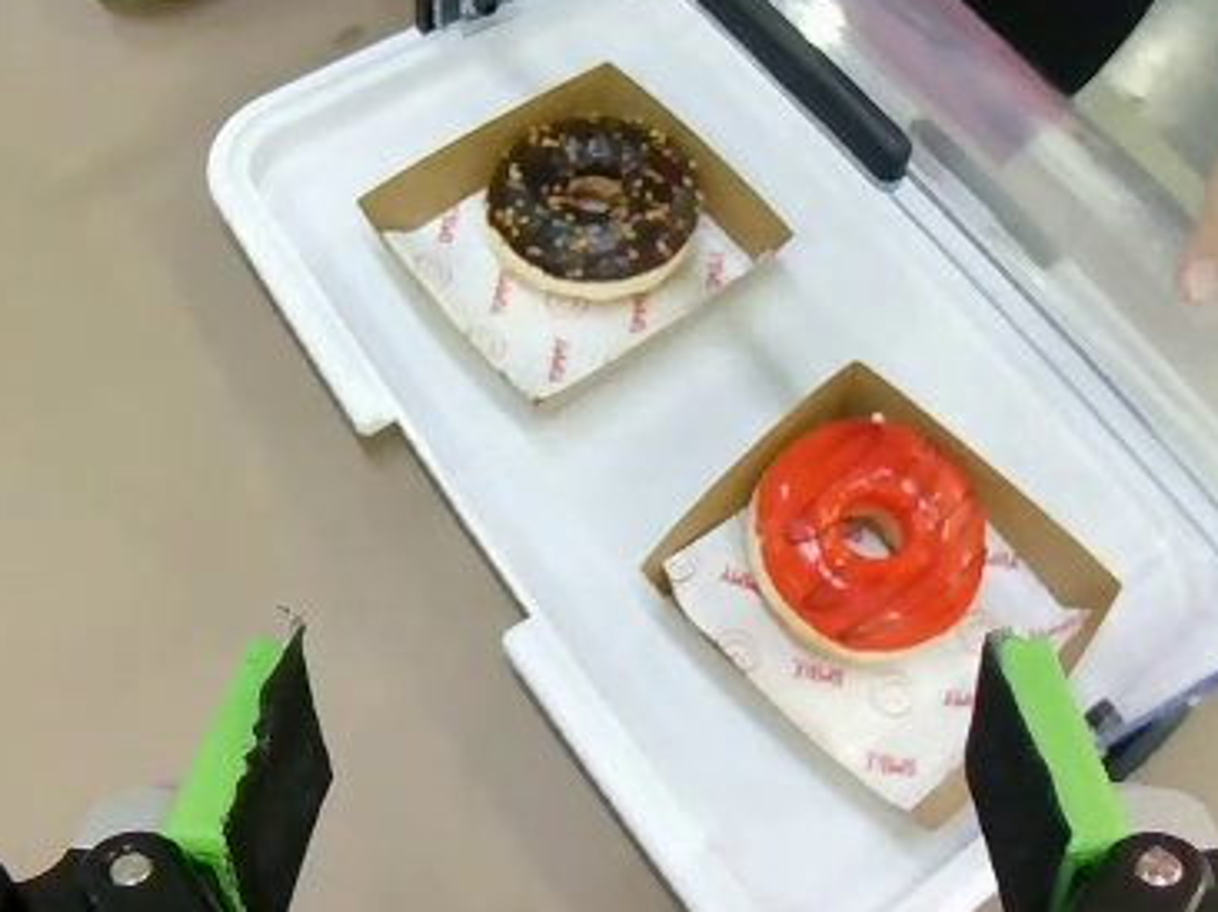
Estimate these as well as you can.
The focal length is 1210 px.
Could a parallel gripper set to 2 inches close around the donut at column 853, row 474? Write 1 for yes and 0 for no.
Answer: 0
